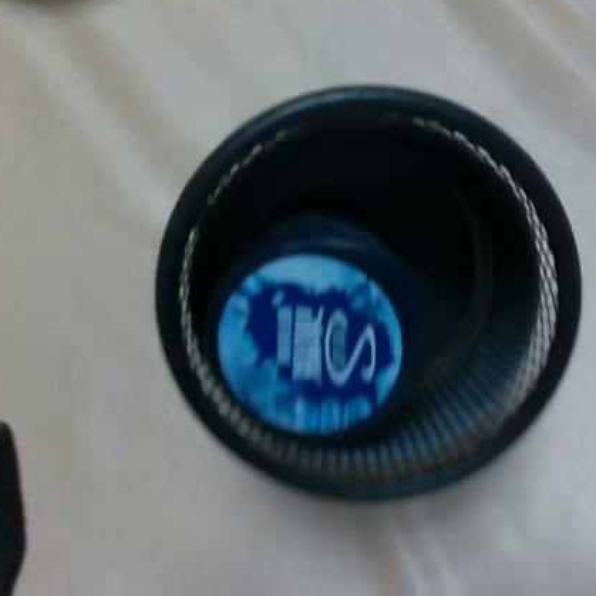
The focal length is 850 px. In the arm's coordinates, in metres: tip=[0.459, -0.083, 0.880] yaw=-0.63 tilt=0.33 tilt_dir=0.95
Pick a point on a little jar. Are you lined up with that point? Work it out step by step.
Little jar: pixel (307, 342)
Spot straight below the gripper: (340, 384)
Gap right in the image ≈ -0.006 m
Gap up in the image ≈ 0.009 m
Image right, in the arm's axes = (cos(yaw), sin(yaw)) = (cos(-0.63), sin(-0.63)) = (0.808, -0.589)
Image up, in the arm's axes = (-sin(yaw), cos(yaw)) = (0.589, 0.808)
Move = gap right × image right + gap up × image up = -0.006 × (0.808, -0.589) + 0.009 × (0.589, 0.808) = (0.000, 0.011) m
New position = tip + move = (0.459, -0.083) + (0.000, 0.011) = (0.459, -0.072) m
Distance to move = √(0.000² + 0.011²) = 0.011 m
Lined up (within 0.02 m)? 0.011 < 0.02, so yes
